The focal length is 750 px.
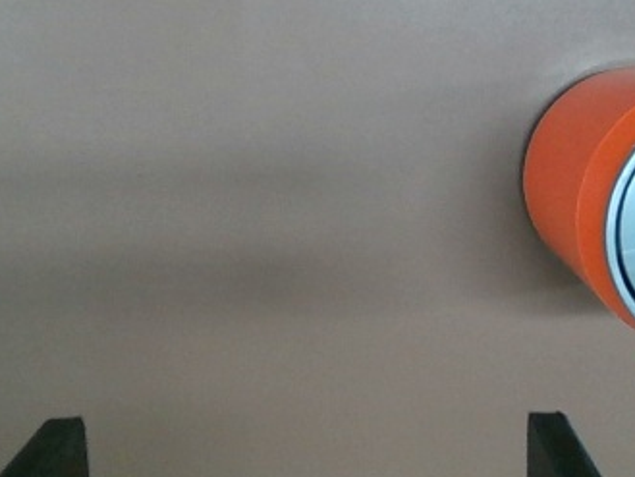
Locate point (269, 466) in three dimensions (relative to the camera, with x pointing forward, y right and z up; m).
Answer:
(0.719, -0.043, -0.208)

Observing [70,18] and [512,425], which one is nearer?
[70,18]

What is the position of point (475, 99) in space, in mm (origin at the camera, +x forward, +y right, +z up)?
(619, 134, 118)

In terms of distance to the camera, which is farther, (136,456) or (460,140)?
(136,456)

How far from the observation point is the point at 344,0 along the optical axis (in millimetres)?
606

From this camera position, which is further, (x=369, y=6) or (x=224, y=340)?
(x=224, y=340)

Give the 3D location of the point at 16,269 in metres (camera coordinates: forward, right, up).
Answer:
(0.688, -0.268, -0.026)

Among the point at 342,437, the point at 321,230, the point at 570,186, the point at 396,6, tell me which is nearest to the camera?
the point at 570,186

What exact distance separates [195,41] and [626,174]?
1.210 feet

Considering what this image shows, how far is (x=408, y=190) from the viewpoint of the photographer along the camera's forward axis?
2.111ft

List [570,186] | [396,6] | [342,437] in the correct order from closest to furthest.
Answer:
[570,186], [396,6], [342,437]

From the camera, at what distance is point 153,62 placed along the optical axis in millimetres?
632

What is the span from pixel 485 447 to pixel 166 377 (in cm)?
29.7

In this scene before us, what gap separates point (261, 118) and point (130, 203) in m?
0.139

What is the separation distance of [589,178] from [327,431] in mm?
362

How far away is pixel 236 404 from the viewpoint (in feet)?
2.317

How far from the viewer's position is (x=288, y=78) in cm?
62.6

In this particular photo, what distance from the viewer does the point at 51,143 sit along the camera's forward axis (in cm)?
65.6

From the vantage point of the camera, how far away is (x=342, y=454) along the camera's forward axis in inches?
28.00

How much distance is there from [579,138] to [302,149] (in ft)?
0.787

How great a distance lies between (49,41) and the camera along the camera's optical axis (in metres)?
0.634

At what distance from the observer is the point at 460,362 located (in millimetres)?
680

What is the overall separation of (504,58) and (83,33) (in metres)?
0.357
